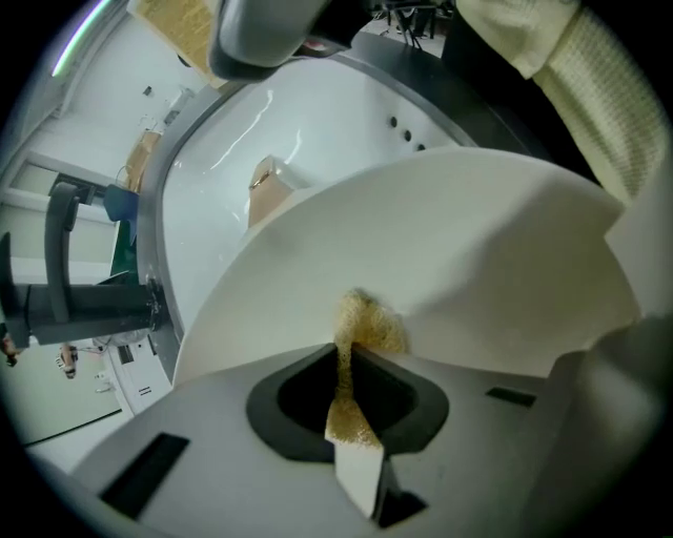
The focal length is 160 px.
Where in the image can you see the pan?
(473, 230)

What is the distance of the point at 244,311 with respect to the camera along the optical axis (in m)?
0.117

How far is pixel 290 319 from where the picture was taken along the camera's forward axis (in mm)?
124

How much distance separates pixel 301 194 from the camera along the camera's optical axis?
112 mm

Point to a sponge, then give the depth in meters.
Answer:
(369,325), 0.121 meters

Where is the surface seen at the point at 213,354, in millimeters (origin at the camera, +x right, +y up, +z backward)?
(-104, -71, -101)

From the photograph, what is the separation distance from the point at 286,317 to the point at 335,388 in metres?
0.066

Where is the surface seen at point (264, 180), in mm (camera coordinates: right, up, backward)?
(-77, 90, -141)

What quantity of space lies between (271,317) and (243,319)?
0.024 meters

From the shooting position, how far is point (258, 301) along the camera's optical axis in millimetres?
120

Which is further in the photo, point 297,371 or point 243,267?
point 243,267

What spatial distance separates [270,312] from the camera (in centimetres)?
12.3

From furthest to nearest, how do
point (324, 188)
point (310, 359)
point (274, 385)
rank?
point (324, 188) > point (310, 359) > point (274, 385)

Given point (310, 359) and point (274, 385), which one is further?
point (310, 359)

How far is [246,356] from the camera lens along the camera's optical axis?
11.1cm

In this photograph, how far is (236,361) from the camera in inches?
4.19

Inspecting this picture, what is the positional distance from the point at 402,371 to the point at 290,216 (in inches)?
4.65

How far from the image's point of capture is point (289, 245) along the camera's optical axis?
4.60 inches

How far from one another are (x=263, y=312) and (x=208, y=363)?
2.61 inches
